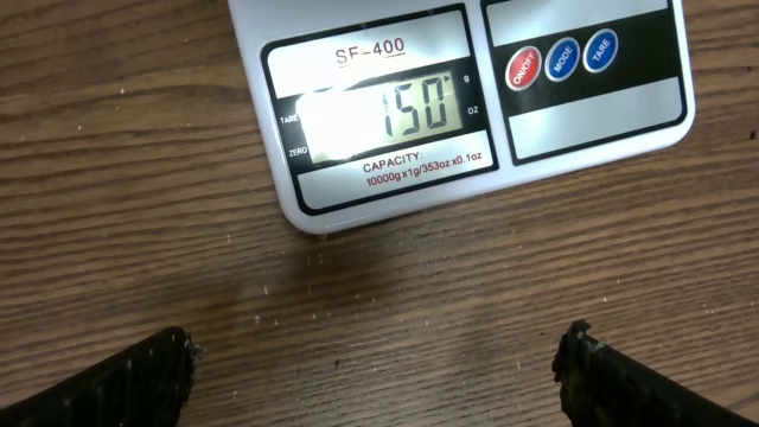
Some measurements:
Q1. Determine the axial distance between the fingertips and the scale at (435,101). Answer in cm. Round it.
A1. About 6 centimeters.

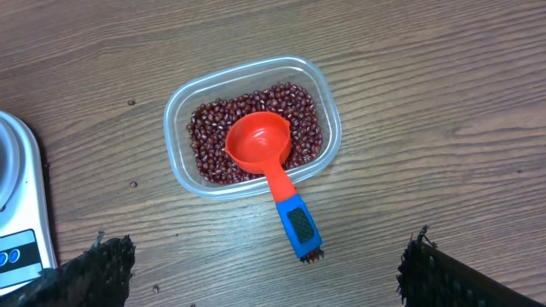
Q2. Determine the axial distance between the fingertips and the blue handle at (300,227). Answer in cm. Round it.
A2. About 10 centimeters.

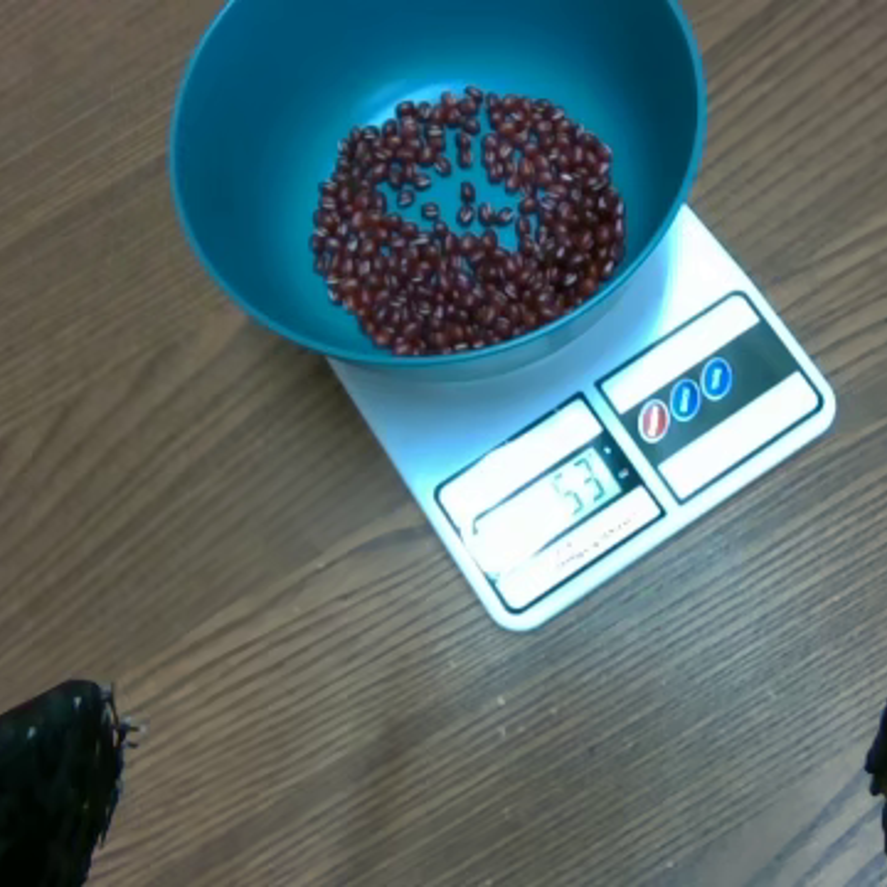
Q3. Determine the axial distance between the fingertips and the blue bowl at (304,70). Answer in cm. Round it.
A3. About 25 centimeters.

